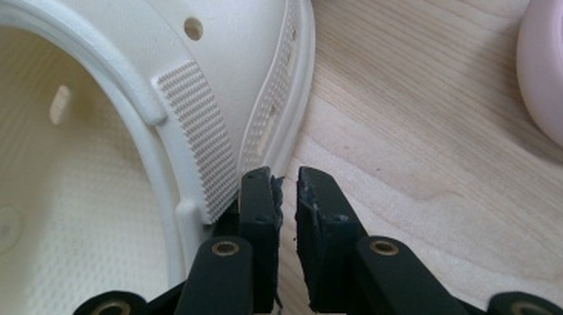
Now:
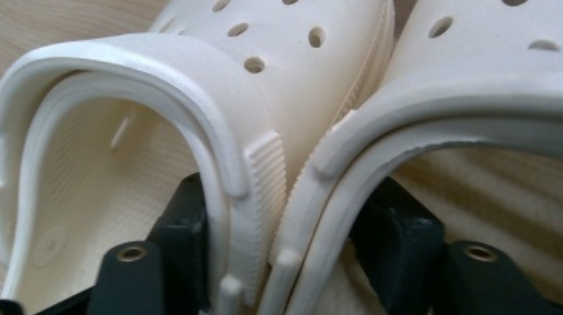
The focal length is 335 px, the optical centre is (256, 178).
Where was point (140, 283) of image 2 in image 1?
on the gripper
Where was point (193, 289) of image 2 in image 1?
moved
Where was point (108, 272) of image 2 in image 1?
on the gripper
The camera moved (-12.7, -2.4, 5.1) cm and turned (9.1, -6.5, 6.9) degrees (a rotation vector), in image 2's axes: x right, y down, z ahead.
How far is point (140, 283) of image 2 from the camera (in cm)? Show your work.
Match in image 1: it moves with the camera, so can't triangulate
Depth by eye ≈ 5.9 cm
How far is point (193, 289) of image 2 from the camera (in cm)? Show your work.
Match in image 1: it moved, so can't triangulate
Depth by eye ≈ 7.4 cm
